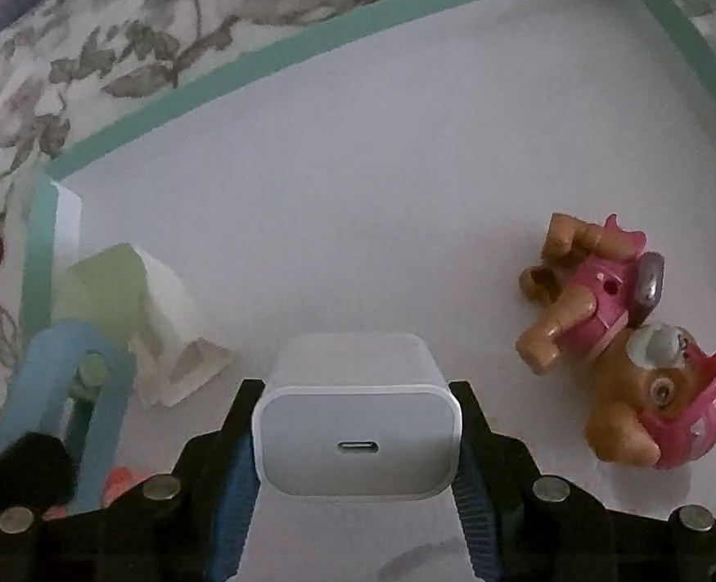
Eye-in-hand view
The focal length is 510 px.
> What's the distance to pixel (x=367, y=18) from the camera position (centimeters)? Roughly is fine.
Its depth is about 18 cm.
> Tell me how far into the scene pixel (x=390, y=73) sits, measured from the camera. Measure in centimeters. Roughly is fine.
It's roughly 20 cm from the lens.
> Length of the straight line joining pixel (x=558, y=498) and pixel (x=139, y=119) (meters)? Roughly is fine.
That's roughly 0.22 m.
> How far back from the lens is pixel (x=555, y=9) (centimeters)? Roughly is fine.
That's 18 cm.
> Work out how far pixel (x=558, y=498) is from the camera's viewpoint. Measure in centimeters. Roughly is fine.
The depth is 8 cm.
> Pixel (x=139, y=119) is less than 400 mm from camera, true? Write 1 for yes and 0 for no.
1
